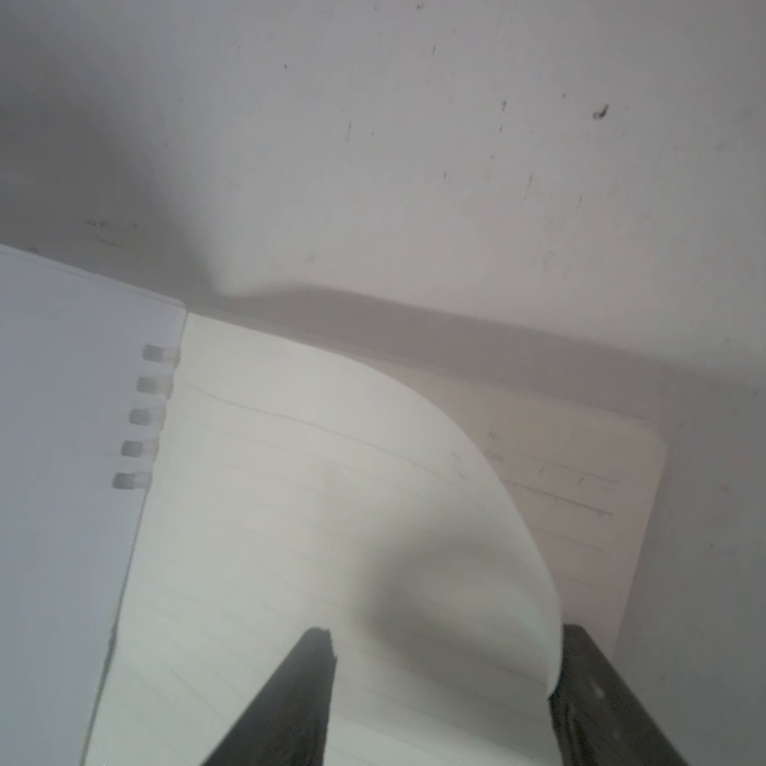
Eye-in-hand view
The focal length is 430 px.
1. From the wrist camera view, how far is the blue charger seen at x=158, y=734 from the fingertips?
not visible
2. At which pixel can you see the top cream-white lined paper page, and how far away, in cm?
x=336, y=477, 11.4 cm
